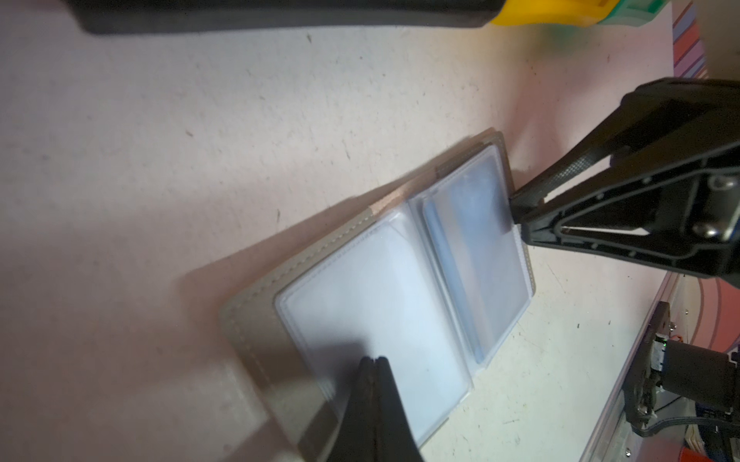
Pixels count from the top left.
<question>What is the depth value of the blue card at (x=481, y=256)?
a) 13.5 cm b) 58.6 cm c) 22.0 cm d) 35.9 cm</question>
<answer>a</answer>
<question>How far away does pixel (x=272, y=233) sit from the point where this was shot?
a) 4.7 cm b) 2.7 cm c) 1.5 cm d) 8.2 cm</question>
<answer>d</answer>
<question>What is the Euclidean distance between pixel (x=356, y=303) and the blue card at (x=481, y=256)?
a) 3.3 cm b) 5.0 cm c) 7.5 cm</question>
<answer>c</answer>
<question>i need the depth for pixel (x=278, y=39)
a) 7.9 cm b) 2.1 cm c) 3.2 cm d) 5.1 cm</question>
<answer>a</answer>
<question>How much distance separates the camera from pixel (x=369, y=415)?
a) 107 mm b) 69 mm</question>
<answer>b</answer>
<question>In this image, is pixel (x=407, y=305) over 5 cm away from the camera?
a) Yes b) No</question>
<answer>a</answer>
